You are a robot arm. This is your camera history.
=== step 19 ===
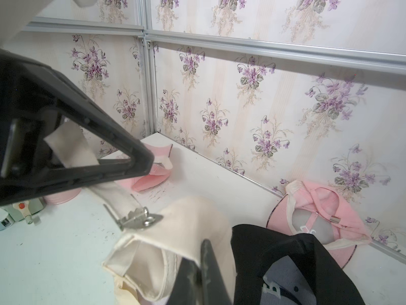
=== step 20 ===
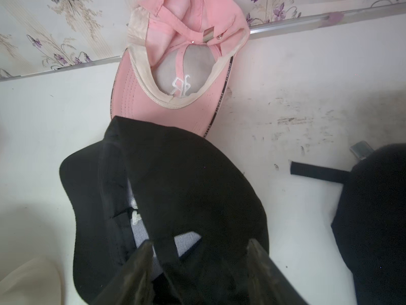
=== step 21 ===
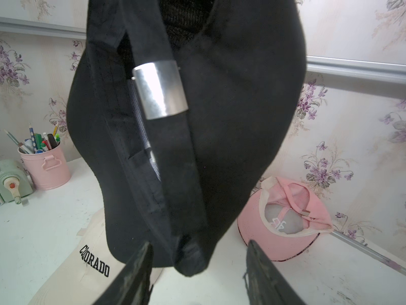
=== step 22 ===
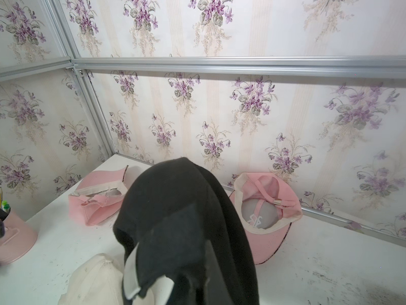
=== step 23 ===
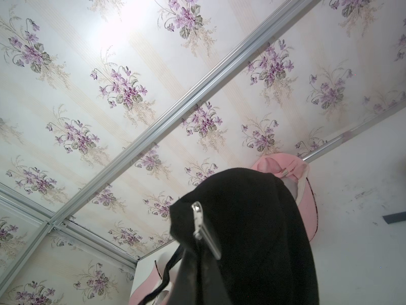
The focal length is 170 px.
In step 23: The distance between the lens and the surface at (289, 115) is 0.538m.
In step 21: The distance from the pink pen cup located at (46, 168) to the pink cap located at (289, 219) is 0.695m.
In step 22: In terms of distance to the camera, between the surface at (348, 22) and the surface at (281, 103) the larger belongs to the surface at (281, 103).
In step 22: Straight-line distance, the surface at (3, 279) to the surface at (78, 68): 0.625m.
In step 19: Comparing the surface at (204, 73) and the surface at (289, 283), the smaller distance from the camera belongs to the surface at (289, 283).
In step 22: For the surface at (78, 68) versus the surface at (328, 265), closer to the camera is the surface at (328, 265).
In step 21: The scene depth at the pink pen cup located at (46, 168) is 0.461m.
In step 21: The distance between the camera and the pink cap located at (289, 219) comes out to 0.491m.
